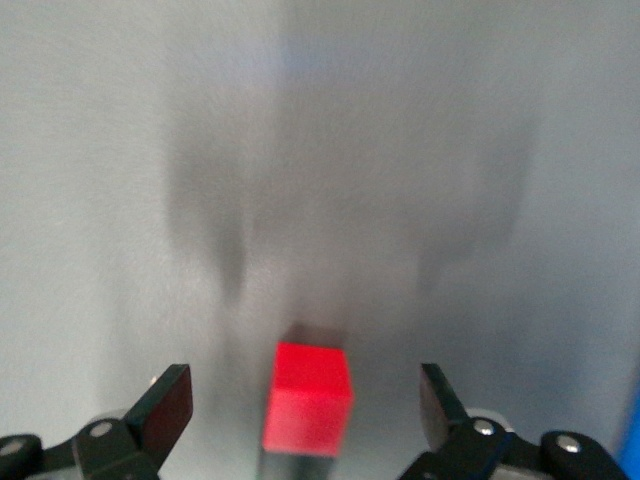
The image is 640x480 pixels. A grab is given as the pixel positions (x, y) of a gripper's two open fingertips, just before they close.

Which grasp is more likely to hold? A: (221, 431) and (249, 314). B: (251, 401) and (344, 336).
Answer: B

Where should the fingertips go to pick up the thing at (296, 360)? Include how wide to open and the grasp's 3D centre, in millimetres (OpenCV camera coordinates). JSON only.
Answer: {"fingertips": [[246, 372], [358, 382]], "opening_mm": 56, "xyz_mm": [-9, 67, 189]}

